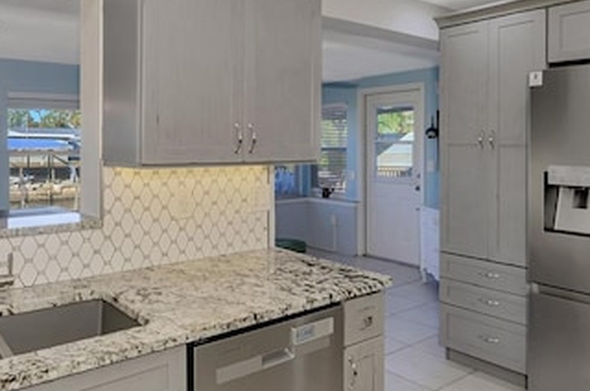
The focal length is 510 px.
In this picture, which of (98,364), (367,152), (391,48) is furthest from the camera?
(367,152)

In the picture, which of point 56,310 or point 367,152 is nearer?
point 56,310

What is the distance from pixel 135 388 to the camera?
1504 mm

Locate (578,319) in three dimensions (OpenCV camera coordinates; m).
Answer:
(1.45, 0.64, 3.11)

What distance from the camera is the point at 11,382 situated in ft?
4.02

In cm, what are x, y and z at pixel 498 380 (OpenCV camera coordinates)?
(126, 117, 374)

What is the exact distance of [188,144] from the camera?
6.77 ft

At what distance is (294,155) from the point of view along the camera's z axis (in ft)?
8.26

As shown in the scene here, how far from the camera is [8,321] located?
5.63 feet

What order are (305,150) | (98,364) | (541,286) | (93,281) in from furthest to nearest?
1. (541,286)
2. (305,150)
3. (93,281)
4. (98,364)

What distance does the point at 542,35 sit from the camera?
326cm

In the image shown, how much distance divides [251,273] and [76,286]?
0.75 meters

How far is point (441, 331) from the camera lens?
13.0ft

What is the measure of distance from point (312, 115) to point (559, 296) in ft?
5.65

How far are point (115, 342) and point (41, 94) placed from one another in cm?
503

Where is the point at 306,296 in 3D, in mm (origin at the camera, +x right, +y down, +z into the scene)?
(27, 372, 2010)

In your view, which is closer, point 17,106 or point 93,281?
point 93,281

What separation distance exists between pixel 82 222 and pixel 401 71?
202 inches

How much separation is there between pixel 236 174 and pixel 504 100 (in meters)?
1.85

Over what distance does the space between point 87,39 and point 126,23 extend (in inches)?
14.1

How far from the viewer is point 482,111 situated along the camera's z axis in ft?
11.7

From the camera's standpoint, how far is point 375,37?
367 centimetres
